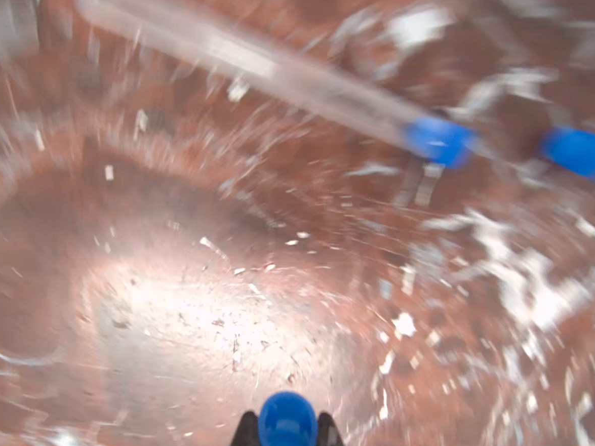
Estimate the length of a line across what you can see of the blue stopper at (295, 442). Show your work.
Physical size ≈ 1.3 cm
Edge pixels: (260, 442), (316, 442)
Size in pixels = 316 − 260 = 56 px
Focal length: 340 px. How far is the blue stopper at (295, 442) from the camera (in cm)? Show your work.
Depth = focal length × physical size ÷ size in pixels = 340 × 1.3 ÷ 56 = 7.9 cm
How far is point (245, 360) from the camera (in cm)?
16.9
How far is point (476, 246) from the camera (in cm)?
16.1
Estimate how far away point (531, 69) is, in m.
0.146
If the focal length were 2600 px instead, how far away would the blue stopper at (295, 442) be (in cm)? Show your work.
Depth = focal length × physical size ÷ size in pixels = 2600 × 1.3 ÷ 56 = 60.4 cm
